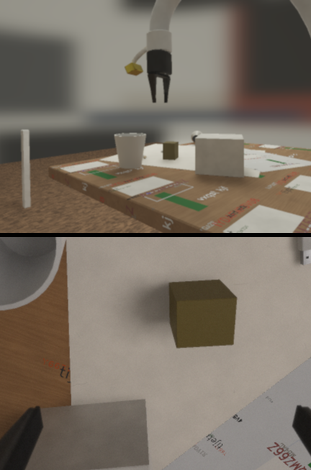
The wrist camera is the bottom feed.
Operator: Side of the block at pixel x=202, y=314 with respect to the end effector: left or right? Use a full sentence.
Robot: In this image, the block at pixel x=202, y=314 sits on the gripper's right.
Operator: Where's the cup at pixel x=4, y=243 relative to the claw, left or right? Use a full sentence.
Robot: Relative to the end effector, the cup at pixel x=4, y=243 falls on the left.
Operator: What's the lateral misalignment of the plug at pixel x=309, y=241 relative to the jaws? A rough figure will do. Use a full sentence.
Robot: The sideways correction needed to align the end effector with the plug at pixel x=309, y=241 is 5 inches right.
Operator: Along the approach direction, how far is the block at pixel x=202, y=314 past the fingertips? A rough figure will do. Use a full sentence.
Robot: The remaining forward travel before the fingers are even with the block at pixel x=202, y=314 is 5 inches.
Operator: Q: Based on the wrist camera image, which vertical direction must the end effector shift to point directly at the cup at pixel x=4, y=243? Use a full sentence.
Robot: In the camera picture, the jaws need to travel toward the cup at pixel x=4, y=243 by going up.
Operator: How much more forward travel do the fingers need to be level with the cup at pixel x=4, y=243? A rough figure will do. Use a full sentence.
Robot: The axial distance from the jaws to the cup at pixel x=4, y=243 is 6 inches.
